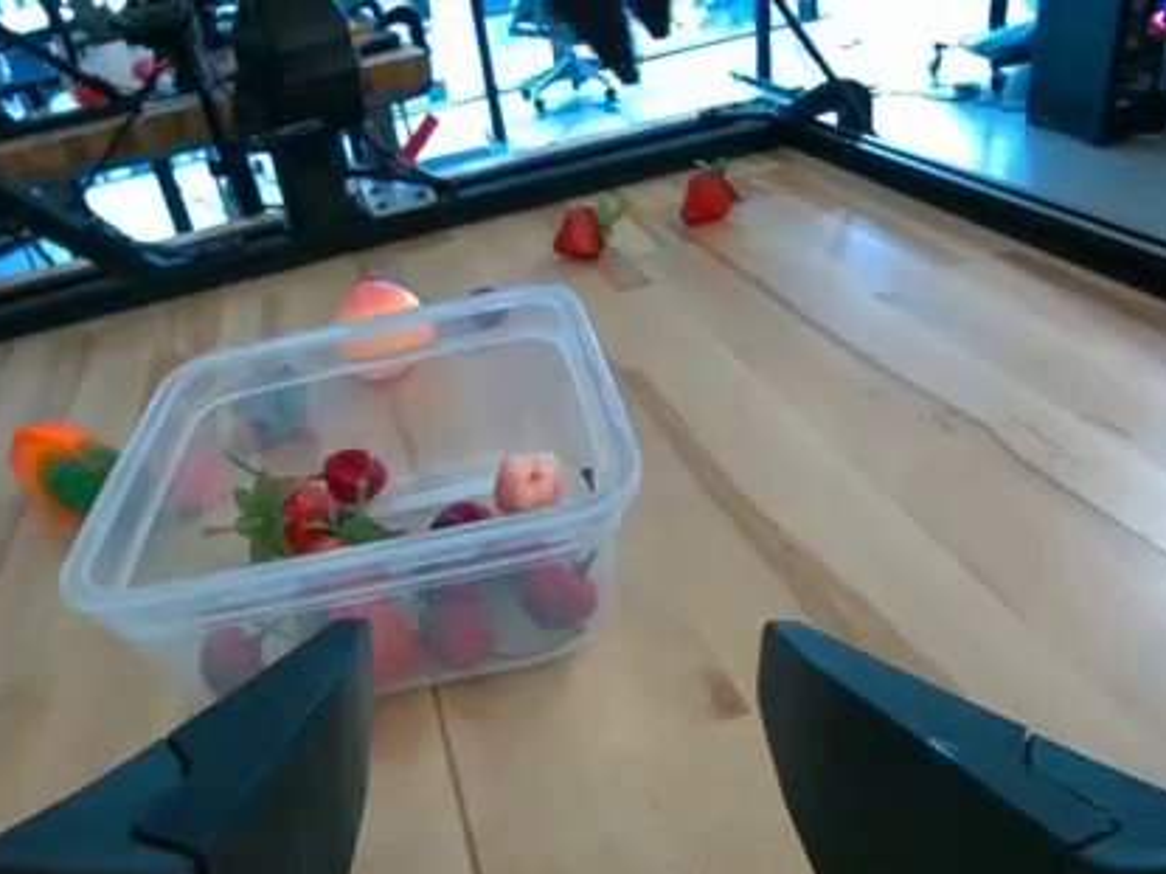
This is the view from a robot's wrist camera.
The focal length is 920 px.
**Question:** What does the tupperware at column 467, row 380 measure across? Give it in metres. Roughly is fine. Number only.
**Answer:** 0.16

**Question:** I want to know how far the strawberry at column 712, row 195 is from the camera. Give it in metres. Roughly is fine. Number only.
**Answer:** 0.61

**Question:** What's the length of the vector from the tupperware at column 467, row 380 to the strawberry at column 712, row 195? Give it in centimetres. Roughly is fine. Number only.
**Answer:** 32

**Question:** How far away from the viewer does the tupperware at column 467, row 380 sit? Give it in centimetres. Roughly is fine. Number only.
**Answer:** 38

